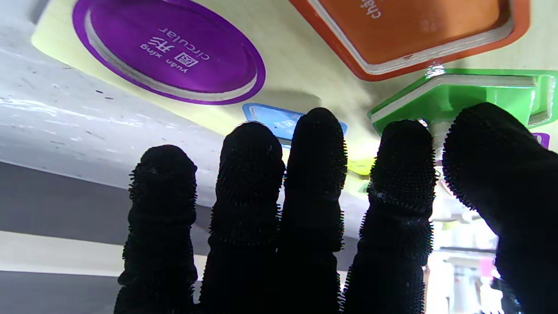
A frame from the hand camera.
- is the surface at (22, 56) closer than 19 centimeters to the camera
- Yes
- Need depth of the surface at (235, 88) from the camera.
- About 9.2 centimeters
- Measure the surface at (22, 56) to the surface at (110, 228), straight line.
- About 32.3 centimeters
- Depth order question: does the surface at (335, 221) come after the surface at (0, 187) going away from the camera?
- No
